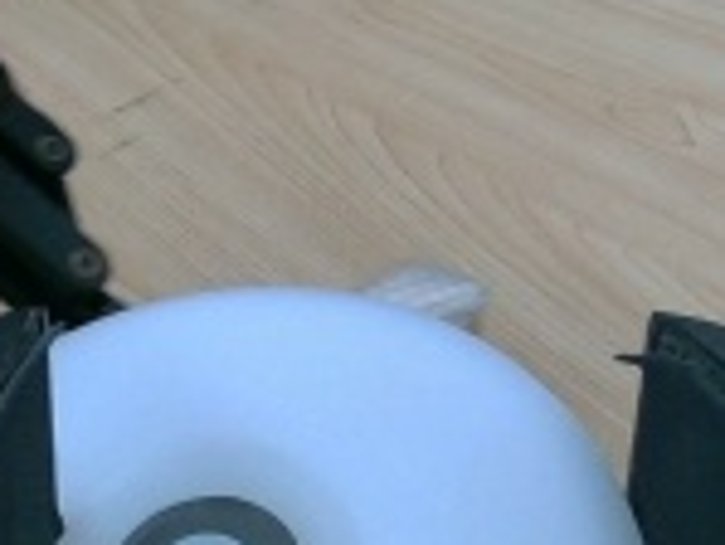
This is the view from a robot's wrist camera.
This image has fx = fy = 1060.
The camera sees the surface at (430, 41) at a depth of 39.0 centimeters.
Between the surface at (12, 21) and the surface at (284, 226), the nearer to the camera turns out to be the surface at (284, 226).
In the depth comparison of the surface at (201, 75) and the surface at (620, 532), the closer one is the surface at (620, 532).
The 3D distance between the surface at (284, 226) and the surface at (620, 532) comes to 24.1 centimeters.
